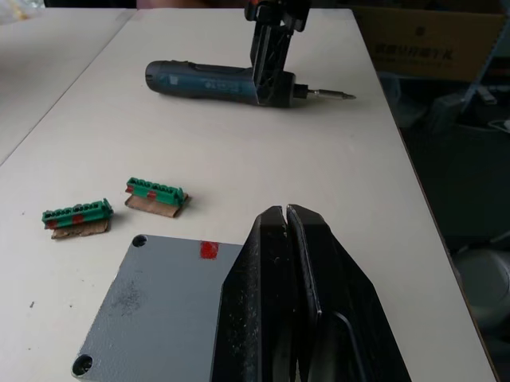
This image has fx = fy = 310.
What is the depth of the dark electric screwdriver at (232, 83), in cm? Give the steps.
Real span ~ 23.8 cm
Endpoints: (145, 74), (355, 97)
Span in the image = sqrt((355 - 145)**2 + (97 - 74)**2) = 211 px
Depth = focal length * real span / span in the image = 310 * 23.8 / 211 = 35.0 cm
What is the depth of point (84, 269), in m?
0.223
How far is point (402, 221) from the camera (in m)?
0.247
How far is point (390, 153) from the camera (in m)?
0.301
